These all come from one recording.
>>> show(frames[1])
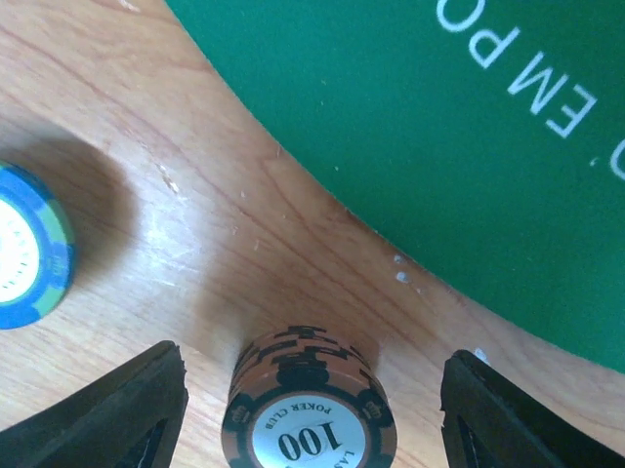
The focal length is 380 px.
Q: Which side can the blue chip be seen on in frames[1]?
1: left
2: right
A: 1: left
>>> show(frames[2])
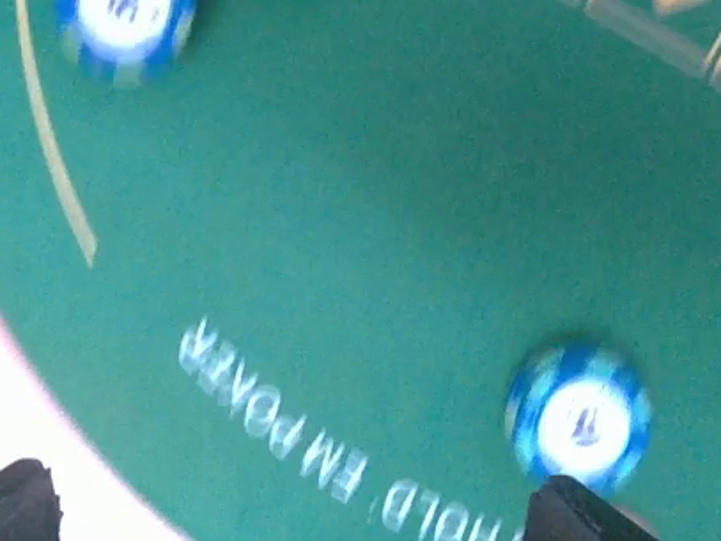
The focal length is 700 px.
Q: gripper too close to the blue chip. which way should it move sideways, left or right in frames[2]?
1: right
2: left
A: 2: left
